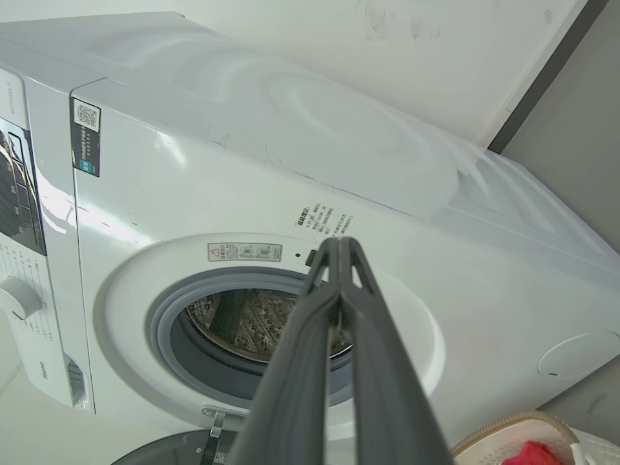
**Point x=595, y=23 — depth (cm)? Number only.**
63.8

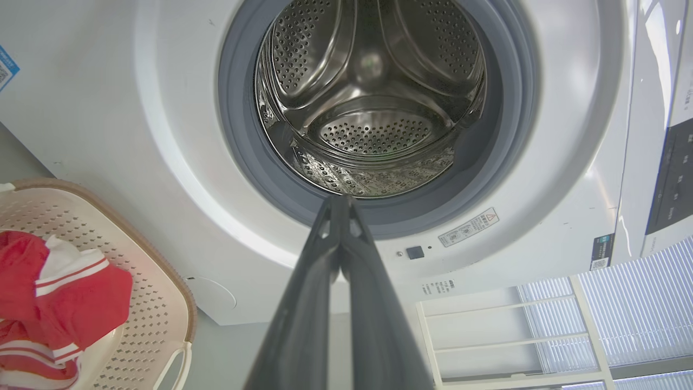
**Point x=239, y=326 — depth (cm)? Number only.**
64.9

